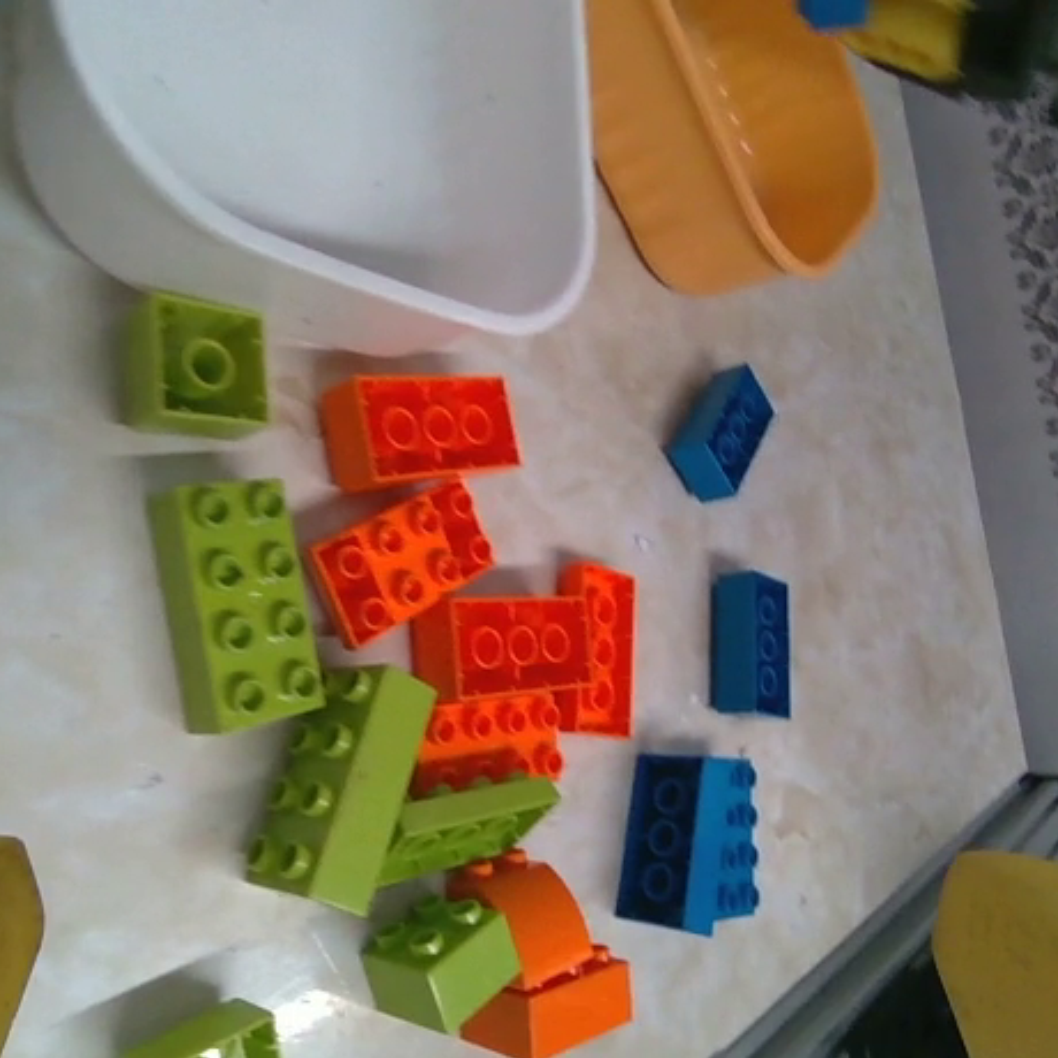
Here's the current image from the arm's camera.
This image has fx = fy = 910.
### Find the small green brick near x=438, y=964 in the image. Is the lime green lego near x=224, y=534 to the right or left of it?
left

### To reach the lime green brick near x=198, y=362, which way would the small green brick near x=438, y=964 need to slide across the image, right or left?
left

### Does the width of the lime green lego near x=224, y=534 exceed 20 millimeters?
yep

### For the small green brick near x=438, y=964 to reach the lime green brick near x=198, y=362, which vertical direction in the image does it need to move?
up

### For the lime green lego near x=224, y=534 to reach the lime green brick near x=198, y=362, which vertical direction in the image does it need to move?
up

### Would the small green brick near x=438, y=964 turn out too wide for fingers spreading to 70 millimeters?
nope

